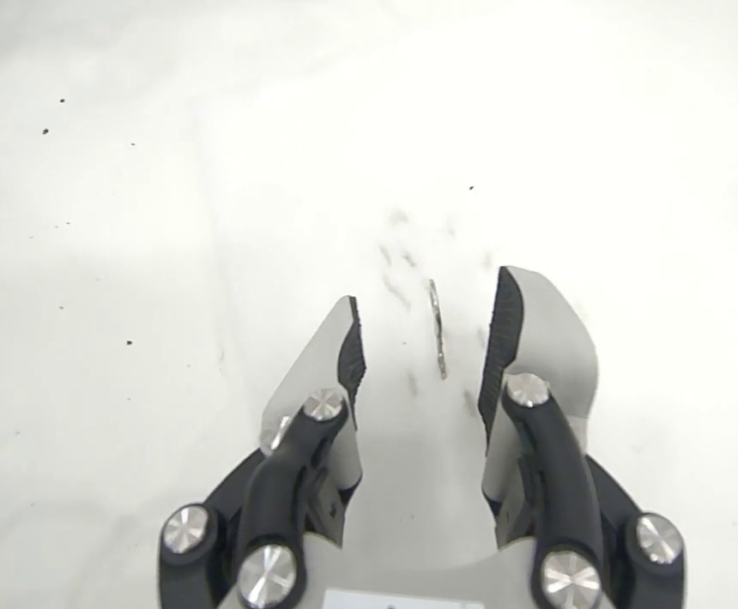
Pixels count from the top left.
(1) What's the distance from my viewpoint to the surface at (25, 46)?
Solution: Estimated at 0.238 metres.
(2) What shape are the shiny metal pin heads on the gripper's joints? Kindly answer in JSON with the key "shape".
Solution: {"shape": "round"}
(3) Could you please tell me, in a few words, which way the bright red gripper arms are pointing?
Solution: The arms are black, not red; they point upward.
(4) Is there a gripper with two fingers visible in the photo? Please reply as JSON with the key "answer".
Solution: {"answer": "yes"}
